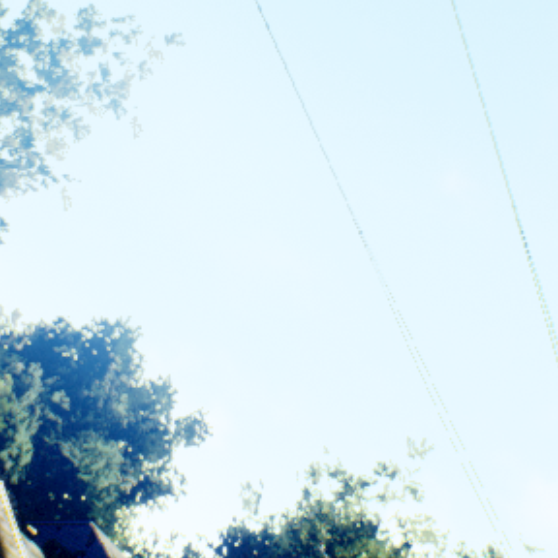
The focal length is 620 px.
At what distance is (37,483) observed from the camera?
65758mm

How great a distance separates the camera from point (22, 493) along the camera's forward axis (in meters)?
64.3

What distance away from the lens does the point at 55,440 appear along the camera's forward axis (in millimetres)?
62616

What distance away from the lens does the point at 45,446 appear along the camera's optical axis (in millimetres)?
61501

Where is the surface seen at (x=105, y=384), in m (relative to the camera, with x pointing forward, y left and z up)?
(69.61, 19.53, -10.90)

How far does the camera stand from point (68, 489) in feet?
218

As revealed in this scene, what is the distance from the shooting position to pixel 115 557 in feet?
156

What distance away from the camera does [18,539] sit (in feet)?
97.6

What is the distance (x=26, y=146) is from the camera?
1932 cm

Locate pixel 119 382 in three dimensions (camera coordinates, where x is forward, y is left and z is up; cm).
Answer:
(6837, 1770, -1047)

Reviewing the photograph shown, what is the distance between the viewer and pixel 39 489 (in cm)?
6233
